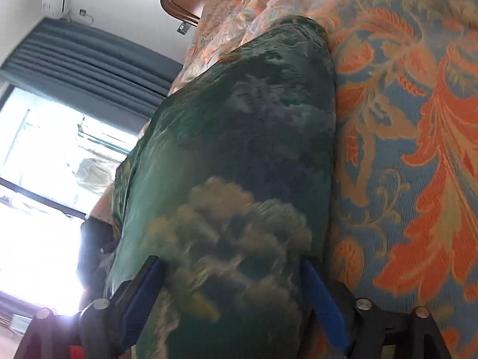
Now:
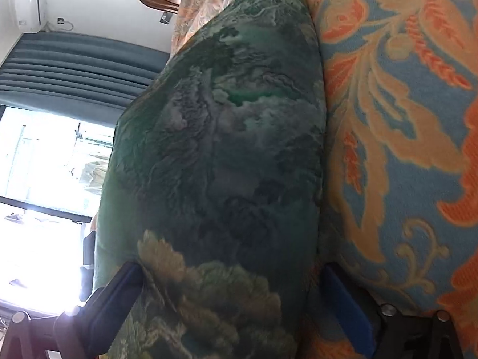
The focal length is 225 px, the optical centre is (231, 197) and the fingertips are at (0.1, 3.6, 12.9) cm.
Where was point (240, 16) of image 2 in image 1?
[280, 45]
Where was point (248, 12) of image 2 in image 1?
[286, 43]
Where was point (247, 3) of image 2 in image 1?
[284, 35]
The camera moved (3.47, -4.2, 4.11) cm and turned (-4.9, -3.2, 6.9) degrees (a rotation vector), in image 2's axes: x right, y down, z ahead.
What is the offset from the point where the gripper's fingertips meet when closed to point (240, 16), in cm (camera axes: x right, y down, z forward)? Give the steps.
In image 1: (280, 45)
Lens distortion: too large to triangulate
Depth by eye ≈ 11.1 cm
Right of the camera ≈ 0.6 cm
Down from the camera ≈ -11.7 cm
Offset = (right, down, depth) - fingertips = (0.6, -11.7, 11.1) - (0.1, 3.6, 12.9) = (0.5, -15.3, -1.8) cm
Is that point where the fingertips would close? no
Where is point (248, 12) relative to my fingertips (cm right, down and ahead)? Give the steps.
In image 1: (286, 43)
Lens distortion: too large to triangulate
Depth by eye ≈ 11.2 cm
Right of the camera ≈ 1.2 cm
Down from the camera ≈ -12.2 cm
Offset = (right, down, depth) - fingertips = (1.2, -12.2, 11.2) - (0.1, 3.6, 12.9) = (1.1, -15.8, -1.7) cm
Is that point where the fingertips would close? no
